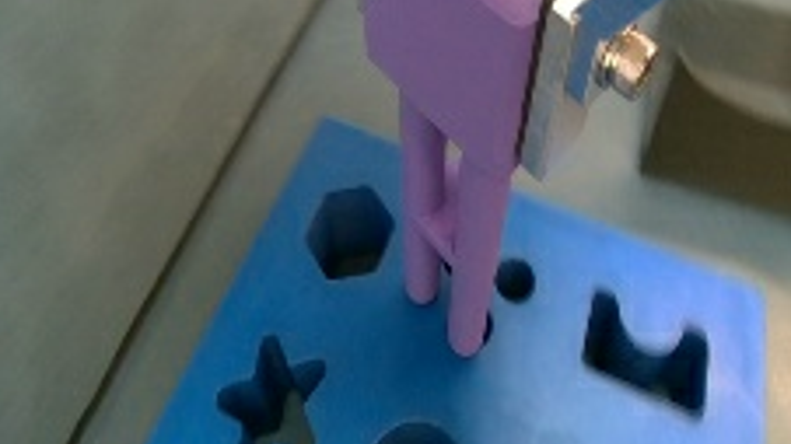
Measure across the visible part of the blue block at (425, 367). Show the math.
True size ≈ 24.2 cm
Edges: (190, 367), (761, 367)
Size in the image = 761 - 190 = 571 px
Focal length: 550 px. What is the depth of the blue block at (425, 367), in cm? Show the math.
Distance from the camera = focal length · true size / size in the image = 550 · 24.2 / 571 = 23.3 cm
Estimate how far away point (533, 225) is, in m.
0.264
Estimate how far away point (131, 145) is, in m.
0.303
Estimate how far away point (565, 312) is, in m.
0.243
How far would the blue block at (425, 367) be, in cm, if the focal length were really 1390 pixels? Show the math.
Distance from the camera = focal length · true size / size in the image = 1390 · 24.2 / 571 = 58.9 cm
